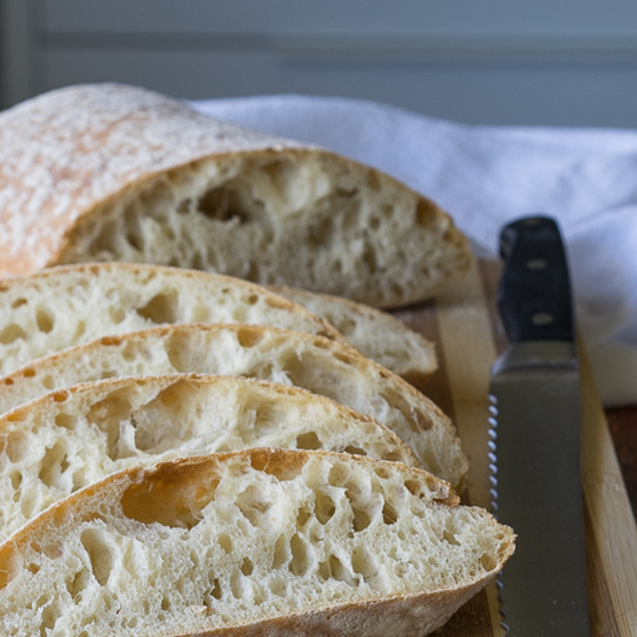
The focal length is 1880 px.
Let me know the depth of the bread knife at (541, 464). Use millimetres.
763 millimetres

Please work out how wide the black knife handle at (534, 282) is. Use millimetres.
33 millimetres

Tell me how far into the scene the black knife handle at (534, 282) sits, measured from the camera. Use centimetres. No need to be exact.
87 centimetres

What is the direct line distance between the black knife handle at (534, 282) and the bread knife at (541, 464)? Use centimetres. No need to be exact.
13 centimetres

